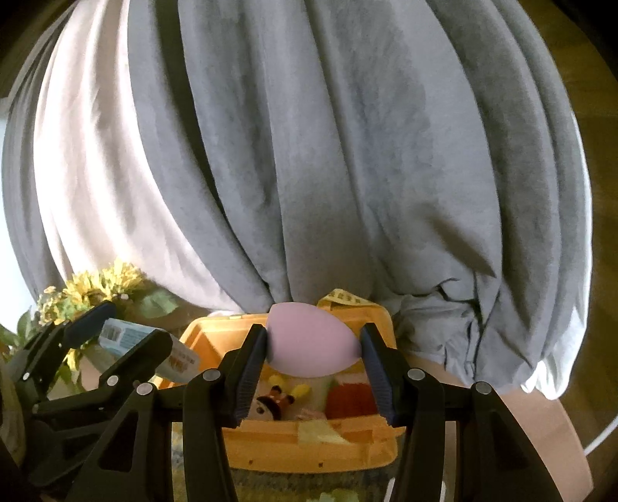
[INFO] pink egg-shaped foam sponge pixel: (313, 340)
[INFO] distance between the surface at (256, 64) and the surface at (307, 368): 38 centimeters
[INFO] viewer distance to the surface at (272, 386): 35 centimeters
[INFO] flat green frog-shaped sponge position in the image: Flat green frog-shaped sponge not found
